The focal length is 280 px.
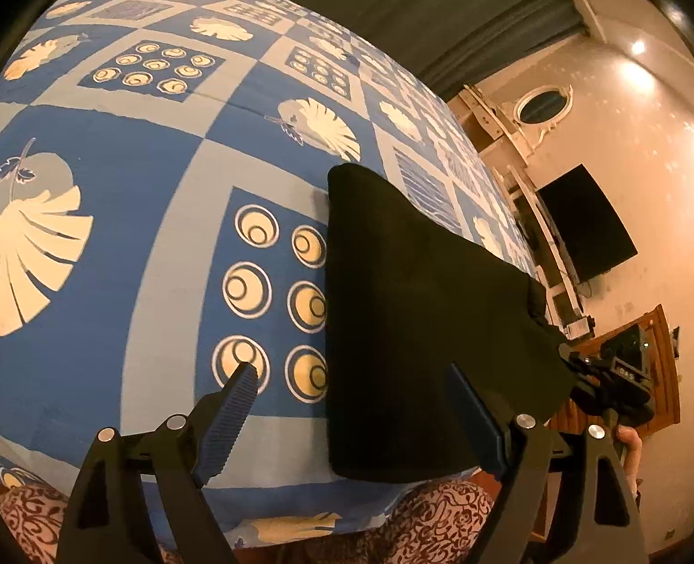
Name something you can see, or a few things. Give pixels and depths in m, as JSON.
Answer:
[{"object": "bed", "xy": [138, 269], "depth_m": 0.126}]

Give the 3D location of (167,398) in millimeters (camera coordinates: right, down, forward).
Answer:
(-92, 59, 110)

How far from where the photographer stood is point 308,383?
169mm

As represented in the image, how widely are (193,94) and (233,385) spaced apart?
0.931ft

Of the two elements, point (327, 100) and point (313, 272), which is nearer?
point (313, 272)

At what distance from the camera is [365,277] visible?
18.7 cm

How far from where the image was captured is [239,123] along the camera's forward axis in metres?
0.224

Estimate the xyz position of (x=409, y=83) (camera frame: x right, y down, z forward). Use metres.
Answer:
(0.274, -0.887, 0.977)

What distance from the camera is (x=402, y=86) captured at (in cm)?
82.4

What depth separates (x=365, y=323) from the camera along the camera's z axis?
173 millimetres

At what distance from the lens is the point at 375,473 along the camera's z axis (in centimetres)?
13.5

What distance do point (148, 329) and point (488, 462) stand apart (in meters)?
0.163

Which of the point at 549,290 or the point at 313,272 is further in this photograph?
the point at 549,290

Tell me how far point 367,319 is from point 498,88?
142.40 inches

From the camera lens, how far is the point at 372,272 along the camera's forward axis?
0.187m

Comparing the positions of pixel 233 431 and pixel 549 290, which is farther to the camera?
pixel 549 290

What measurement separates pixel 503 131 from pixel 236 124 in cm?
243.9

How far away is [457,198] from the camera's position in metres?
0.529
